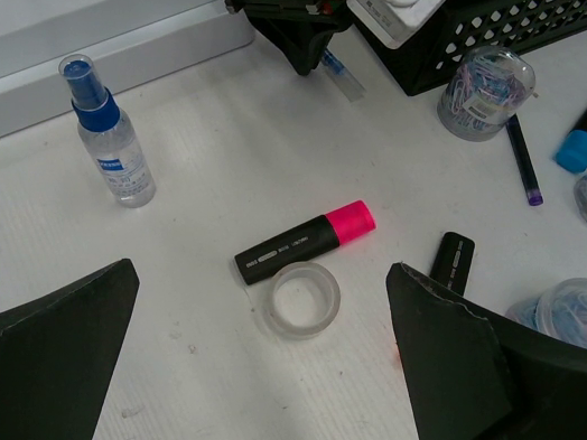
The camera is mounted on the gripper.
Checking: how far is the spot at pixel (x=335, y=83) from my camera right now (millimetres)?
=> 397mm
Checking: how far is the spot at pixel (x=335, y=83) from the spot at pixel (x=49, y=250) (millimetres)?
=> 272mm
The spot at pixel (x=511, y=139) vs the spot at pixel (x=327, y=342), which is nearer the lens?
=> the spot at pixel (x=327, y=342)
